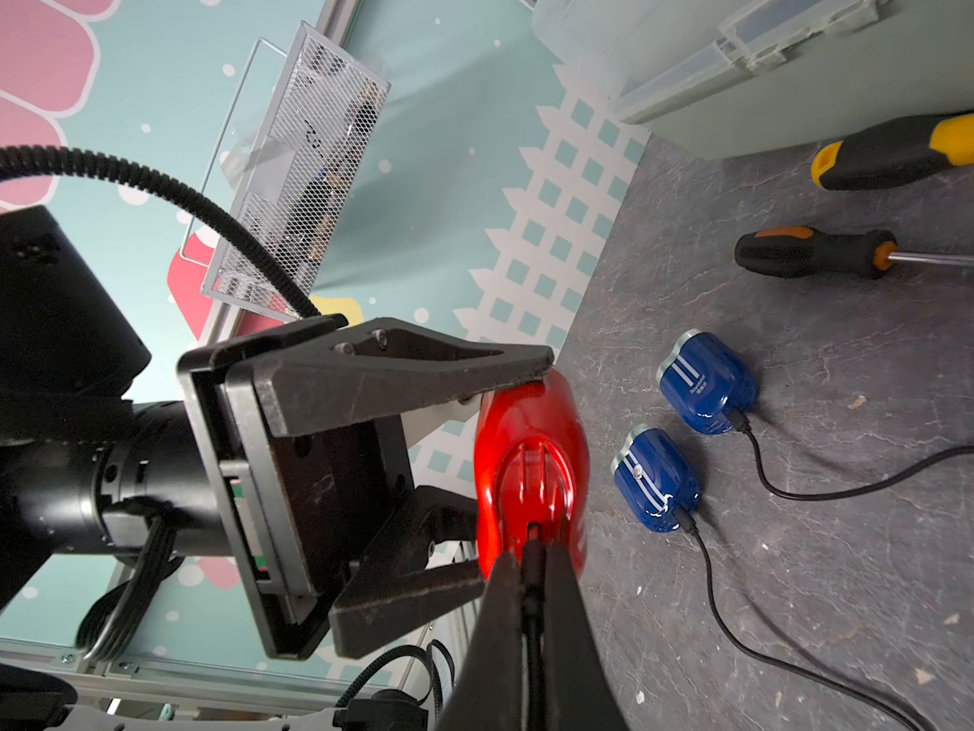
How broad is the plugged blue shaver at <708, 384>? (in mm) 61 millimeters
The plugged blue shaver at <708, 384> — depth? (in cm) 27.6 centimeters
